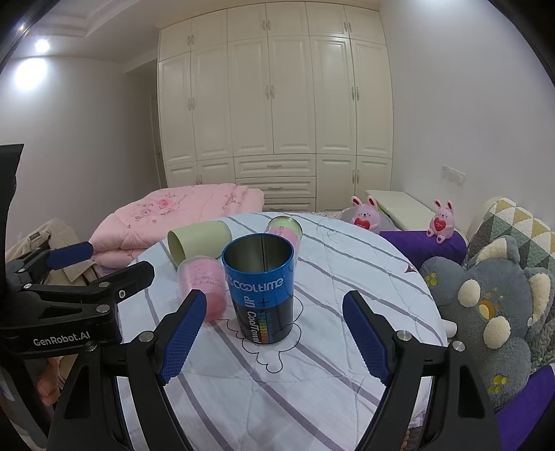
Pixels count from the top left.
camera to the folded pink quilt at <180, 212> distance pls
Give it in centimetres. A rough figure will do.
Its depth is about 108 centimetres.
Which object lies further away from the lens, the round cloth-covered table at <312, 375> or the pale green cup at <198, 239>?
The pale green cup is further.
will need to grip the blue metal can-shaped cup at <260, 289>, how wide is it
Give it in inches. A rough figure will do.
Roughly 2 inches.
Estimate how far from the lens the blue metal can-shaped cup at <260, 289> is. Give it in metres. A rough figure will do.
It's about 0.17 metres away.
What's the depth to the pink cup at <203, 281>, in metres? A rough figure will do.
It's about 0.24 metres away.
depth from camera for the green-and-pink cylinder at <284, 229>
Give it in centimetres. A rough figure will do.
The depth is 33 centimetres.
